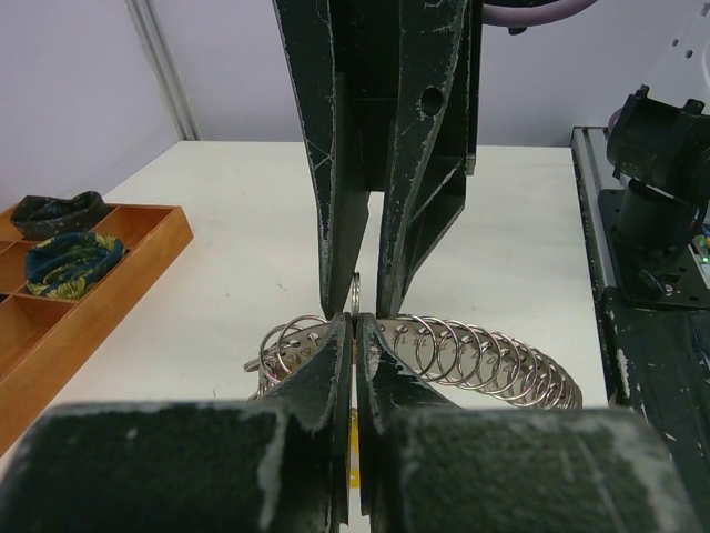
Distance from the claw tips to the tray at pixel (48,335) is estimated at 35.0 cm.
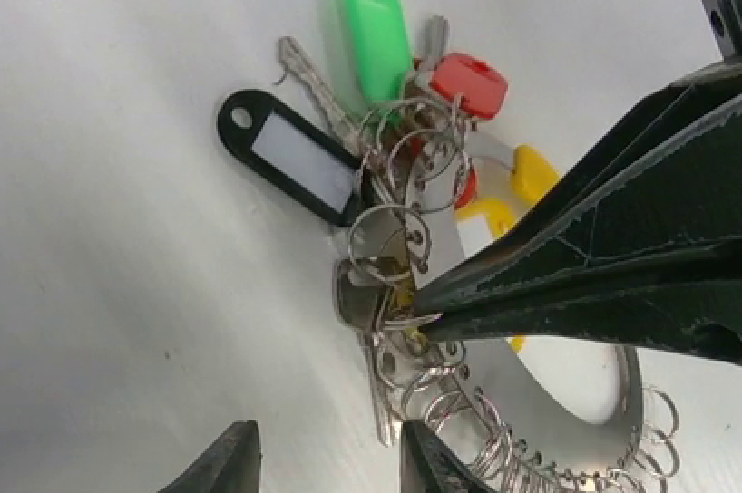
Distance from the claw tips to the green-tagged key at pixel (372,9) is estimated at 12.8 cm.
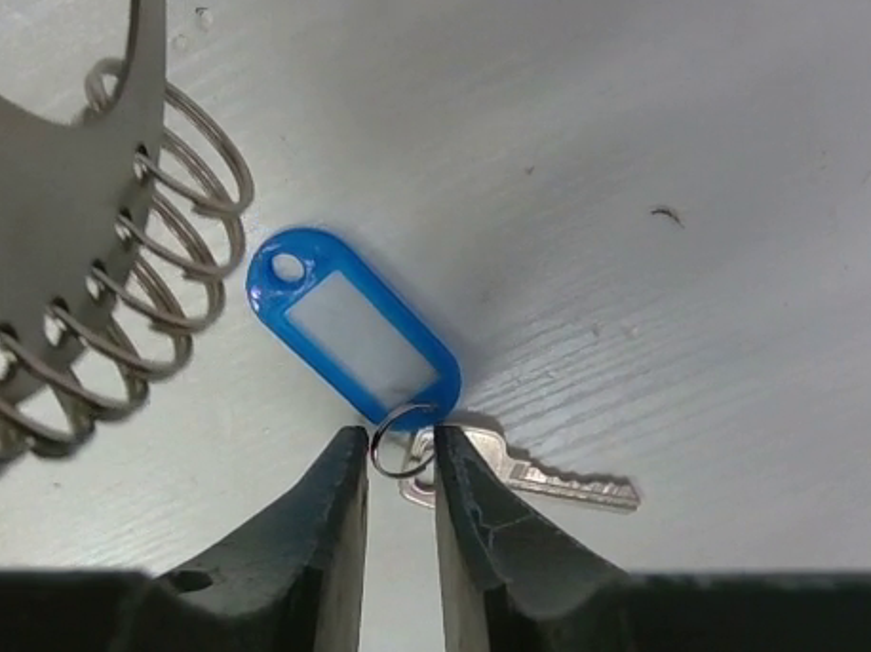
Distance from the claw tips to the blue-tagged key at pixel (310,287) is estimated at 3.6 cm.
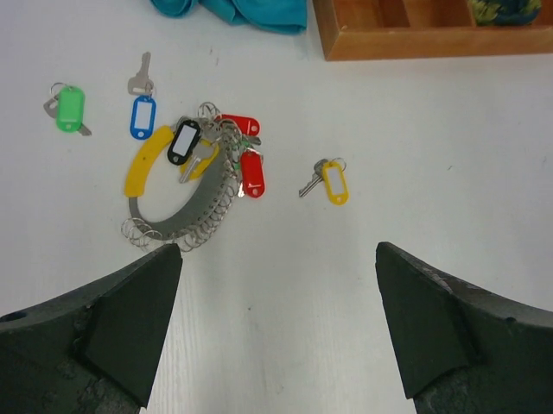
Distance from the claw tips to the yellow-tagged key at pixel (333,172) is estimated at 23.1 cm.
